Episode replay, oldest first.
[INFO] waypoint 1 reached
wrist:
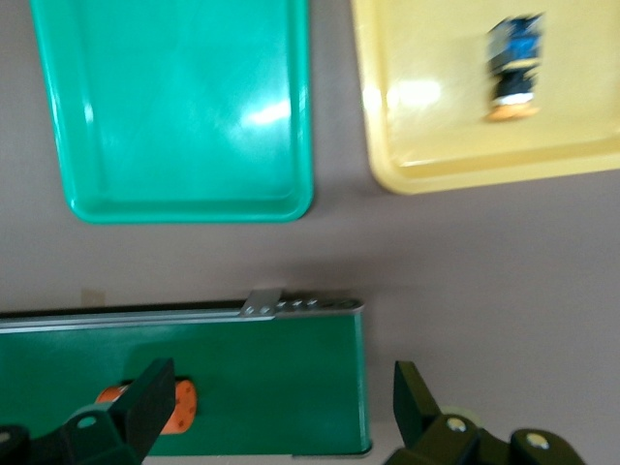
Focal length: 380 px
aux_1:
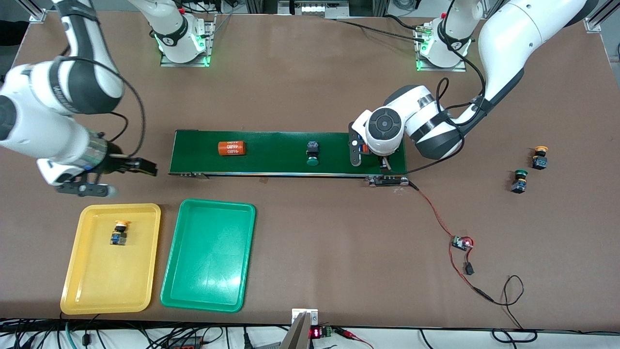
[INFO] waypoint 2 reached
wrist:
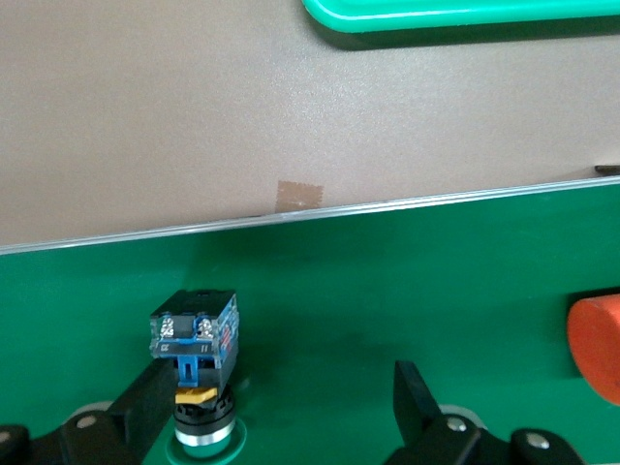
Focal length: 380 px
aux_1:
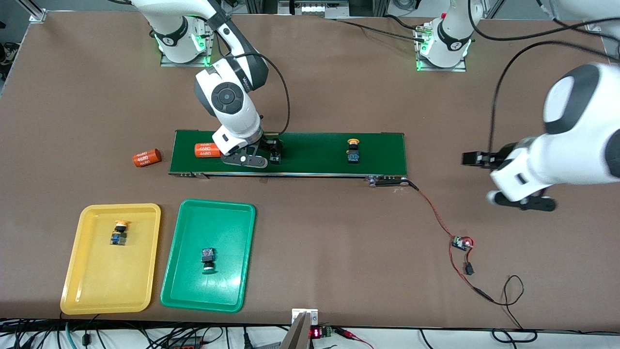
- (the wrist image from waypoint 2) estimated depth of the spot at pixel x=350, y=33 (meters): 0.225
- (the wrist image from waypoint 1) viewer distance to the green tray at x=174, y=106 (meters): 0.374
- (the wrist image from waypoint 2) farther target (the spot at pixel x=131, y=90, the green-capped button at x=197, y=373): spot at pixel x=131, y=90
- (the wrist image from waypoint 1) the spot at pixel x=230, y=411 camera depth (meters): 0.370
